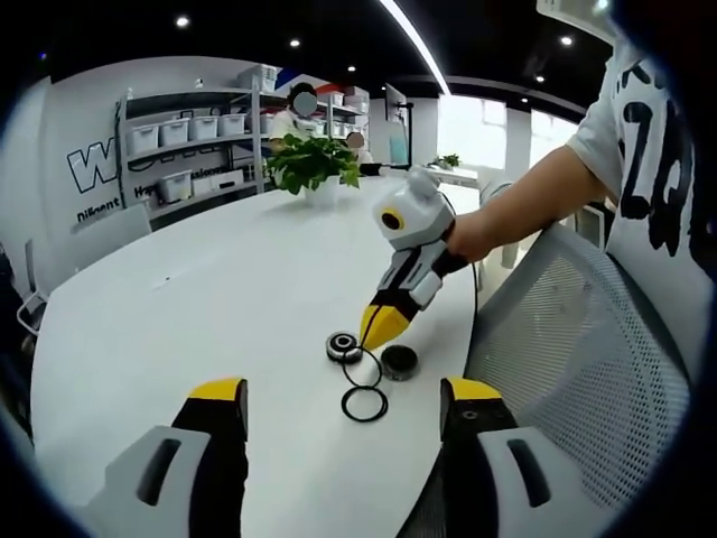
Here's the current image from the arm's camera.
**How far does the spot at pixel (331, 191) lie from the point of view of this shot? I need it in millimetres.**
The spot at pixel (331, 191) sits about 893 millimetres away.

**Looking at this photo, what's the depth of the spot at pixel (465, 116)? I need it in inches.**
It's roughly 158.0 inches from the lens.

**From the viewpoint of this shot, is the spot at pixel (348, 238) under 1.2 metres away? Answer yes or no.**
Yes.

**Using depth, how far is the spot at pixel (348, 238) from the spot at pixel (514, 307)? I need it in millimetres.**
Somewhere around 434 millimetres.

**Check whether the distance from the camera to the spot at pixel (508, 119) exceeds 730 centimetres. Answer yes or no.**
No.

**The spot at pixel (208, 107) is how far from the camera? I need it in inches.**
The camera is 74.4 inches from the spot at pixel (208, 107).

